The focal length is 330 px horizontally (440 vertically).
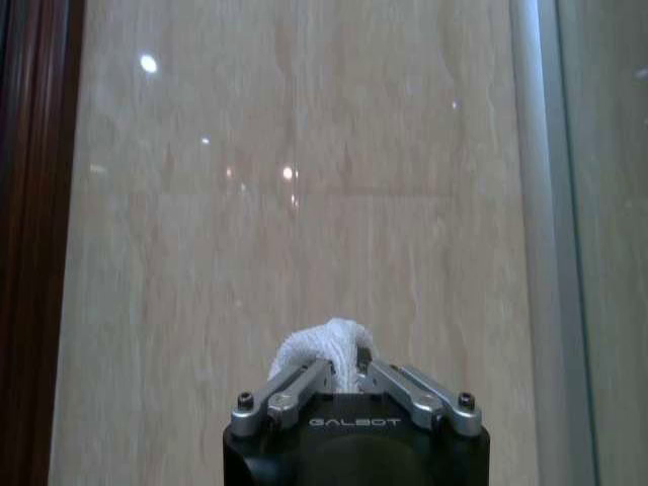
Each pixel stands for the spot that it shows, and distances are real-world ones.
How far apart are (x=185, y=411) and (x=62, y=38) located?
0.334m

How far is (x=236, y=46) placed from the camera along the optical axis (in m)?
0.379

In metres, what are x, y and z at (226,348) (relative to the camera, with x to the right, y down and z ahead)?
(-0.104, 0.076, 0.340)

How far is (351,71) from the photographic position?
377 mm

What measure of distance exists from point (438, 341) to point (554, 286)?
0.391 ft

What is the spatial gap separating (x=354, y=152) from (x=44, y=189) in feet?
1.071

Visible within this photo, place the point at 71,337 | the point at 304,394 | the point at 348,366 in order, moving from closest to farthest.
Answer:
1. the point at 304,394
2. the point at 348,366
3. the point at 71,337

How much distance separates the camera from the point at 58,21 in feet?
1.201

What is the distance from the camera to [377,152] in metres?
0.366

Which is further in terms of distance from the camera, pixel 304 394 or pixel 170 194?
pixel 170 194

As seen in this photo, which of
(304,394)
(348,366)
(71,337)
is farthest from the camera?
(71,337)

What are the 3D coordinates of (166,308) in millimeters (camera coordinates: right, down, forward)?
(-167, 45, 345)

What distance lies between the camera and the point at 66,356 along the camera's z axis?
33.8cm

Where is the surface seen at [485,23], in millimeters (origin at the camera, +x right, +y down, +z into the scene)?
(186, -200, 386)

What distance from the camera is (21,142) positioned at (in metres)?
0.349

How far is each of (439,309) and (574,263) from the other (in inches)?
5.29

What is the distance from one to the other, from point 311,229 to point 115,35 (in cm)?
28.4

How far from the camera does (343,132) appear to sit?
0.369 metres

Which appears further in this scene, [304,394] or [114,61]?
[114,61]

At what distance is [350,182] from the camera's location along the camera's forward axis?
0.362m

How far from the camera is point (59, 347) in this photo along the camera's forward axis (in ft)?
1.111

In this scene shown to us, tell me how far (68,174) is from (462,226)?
426 millimetres
